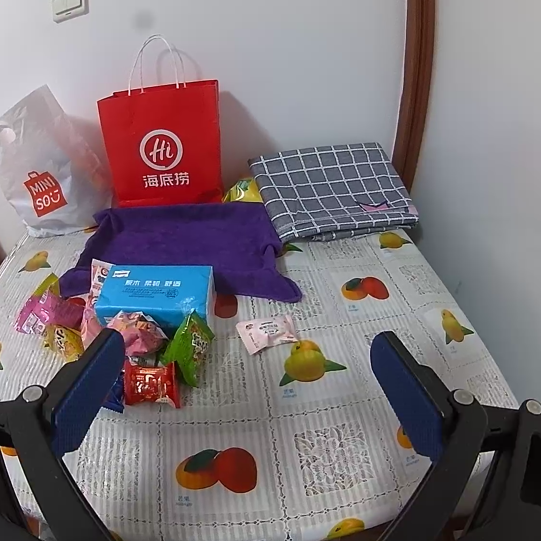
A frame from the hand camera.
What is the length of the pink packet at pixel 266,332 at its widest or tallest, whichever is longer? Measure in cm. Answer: about 7.1 centimetres
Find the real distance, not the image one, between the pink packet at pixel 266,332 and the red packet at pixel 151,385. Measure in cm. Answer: about 15.6 centimetres
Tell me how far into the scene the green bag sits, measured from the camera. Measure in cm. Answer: about 31.4 centimetres
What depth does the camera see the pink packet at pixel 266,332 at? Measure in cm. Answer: about 36.3 centimetres
